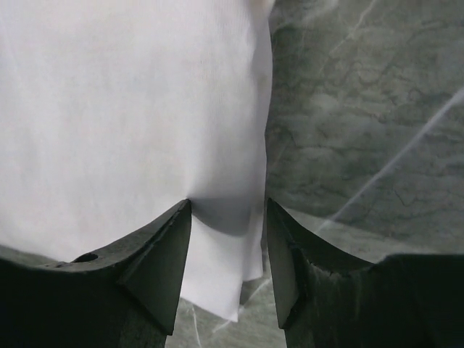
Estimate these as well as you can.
The smooth white cloth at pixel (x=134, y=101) sits on which side of the fingers, left or right?
[1] left [2] right
Answer: 1
What's the forward offset of the smooth white cloth from the fingertips along the tool axis?
[1] 2.4 centimetres [2] 9.1 centimetres [3] 4.7 centimetres [4] 1.2 centimetres
Answer: 1
